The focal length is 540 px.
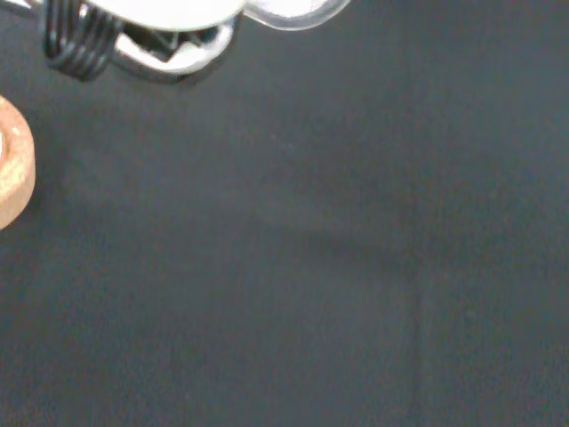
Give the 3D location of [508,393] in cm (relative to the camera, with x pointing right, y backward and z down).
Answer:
(14.4, -35.5, 11.6)

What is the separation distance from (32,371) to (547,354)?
326 millimetres

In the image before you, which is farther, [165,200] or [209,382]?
[165,200]

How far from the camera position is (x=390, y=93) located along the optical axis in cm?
43.8

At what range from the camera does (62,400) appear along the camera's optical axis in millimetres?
257

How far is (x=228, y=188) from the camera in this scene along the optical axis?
342 millimetres

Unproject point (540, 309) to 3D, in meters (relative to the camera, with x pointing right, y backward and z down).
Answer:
(0.184, -0.398, 0.069)

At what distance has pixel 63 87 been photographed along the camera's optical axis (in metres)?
0.329

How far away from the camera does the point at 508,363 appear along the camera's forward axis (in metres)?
0.366

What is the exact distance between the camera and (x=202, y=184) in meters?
0.336

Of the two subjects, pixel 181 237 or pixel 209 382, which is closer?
pixel 209 382

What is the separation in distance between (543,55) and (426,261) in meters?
0.301

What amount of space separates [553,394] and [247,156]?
0.855 feet

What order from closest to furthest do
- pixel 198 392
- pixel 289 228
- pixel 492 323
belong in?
pixel 198 392, pixel 289 228, pixel 492 323

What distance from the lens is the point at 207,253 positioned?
1.040 ft

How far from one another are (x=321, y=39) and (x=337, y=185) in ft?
0.438

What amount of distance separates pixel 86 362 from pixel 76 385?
0.037 feet

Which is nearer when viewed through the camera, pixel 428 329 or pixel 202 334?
pixel 202 334

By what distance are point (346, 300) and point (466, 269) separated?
10.3 cm

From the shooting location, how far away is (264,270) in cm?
32.6

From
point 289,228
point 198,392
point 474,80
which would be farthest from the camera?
point 474,80

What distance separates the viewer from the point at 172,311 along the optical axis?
295 millimetres

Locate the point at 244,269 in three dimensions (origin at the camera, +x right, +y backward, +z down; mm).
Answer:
(-26, -322, 33)
